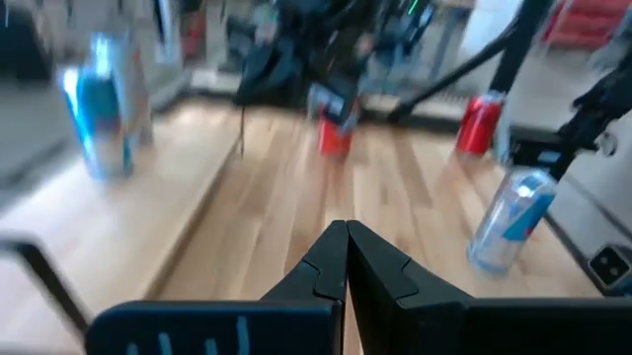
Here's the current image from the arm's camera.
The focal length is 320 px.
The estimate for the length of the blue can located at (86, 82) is 0.13 meters.
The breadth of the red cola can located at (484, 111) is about 0.06 meters.
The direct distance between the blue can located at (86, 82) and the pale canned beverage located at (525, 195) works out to 0.49 meters.
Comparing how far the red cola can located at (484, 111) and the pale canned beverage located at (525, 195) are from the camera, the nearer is the pale canned beverage.
